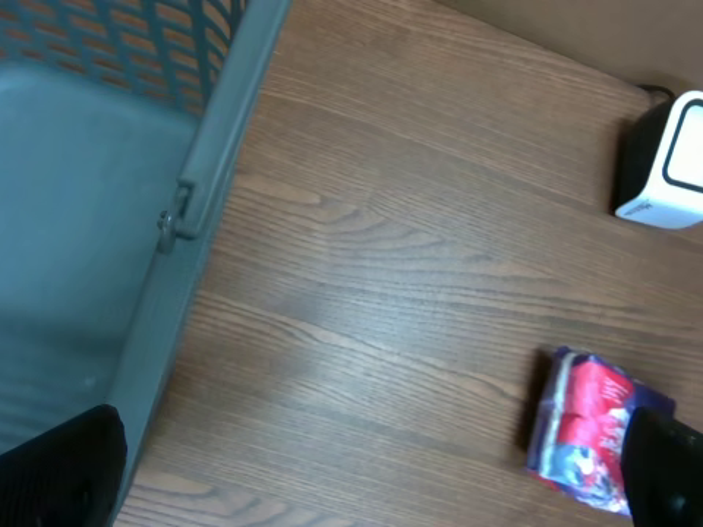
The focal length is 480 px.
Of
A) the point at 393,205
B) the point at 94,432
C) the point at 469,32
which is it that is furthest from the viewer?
the point at 469,32

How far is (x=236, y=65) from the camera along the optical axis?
189mm

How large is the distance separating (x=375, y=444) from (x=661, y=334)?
0.34 metres

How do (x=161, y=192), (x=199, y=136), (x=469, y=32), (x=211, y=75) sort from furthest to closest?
1. (x=469, y=32)
2. (x=161, y=192)
3. (x=211, y=75)
4. (x=199, y=136)

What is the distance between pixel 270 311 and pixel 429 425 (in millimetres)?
191

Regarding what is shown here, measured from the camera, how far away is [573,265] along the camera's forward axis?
50.7cm

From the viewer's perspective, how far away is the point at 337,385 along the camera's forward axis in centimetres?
45.4

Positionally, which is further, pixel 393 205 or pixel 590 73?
pixel 590 73

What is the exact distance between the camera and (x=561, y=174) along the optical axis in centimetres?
51.9

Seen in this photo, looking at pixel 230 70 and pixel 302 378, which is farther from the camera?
pixel 302 378

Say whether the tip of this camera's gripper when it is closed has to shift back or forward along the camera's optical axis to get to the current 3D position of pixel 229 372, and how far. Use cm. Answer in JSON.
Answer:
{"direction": "forward", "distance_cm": 34.6}

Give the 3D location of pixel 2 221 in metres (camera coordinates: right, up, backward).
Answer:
(-0.301, 0.036, -0.415)

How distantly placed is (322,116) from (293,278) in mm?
170

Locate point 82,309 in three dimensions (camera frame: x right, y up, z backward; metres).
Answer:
(-0.232, -0.040, -0.415)

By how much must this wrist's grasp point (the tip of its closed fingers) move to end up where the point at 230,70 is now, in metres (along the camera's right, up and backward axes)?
(-0.049, 0.110, -0.093)

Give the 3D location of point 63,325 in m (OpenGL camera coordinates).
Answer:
(-0.246, -0.053, -0.411)

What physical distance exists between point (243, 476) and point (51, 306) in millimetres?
224

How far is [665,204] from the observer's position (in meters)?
0.47

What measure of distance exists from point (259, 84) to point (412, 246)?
12.20 inches

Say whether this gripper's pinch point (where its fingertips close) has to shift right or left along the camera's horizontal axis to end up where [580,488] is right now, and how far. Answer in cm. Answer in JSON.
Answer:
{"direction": "right", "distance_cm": 19.4}

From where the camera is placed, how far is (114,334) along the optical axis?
416 millimetres

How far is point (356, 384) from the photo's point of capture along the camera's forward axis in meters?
0.46

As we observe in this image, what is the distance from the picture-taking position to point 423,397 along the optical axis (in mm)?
464

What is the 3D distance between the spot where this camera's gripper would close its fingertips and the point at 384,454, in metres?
0.39

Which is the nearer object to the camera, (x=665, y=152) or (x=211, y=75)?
(x=211, y=75)

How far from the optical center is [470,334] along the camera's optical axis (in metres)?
0.48

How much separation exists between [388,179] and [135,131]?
24.4cm
